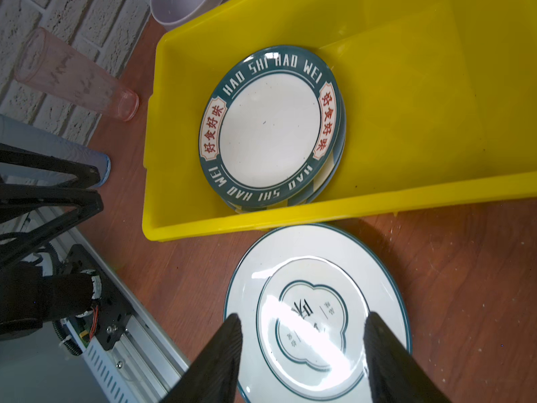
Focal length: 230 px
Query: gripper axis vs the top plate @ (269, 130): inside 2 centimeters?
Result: No.
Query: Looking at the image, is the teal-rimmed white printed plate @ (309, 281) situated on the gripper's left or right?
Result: Right.
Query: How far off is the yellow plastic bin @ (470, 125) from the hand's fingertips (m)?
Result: About 0.252 meters.
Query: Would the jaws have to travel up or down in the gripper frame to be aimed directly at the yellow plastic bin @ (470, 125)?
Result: Up.
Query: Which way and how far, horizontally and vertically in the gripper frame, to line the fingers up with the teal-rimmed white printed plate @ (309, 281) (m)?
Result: 0.011 meters to the right, then 0.107 meters down.
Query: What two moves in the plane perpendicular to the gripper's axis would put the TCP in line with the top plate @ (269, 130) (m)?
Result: 0.040 meters to the left, then 0.025 meters up.
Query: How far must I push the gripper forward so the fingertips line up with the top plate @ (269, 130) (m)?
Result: About 0.248 meters.
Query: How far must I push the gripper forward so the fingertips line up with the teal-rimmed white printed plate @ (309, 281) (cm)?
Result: About 12.5 centimeters.
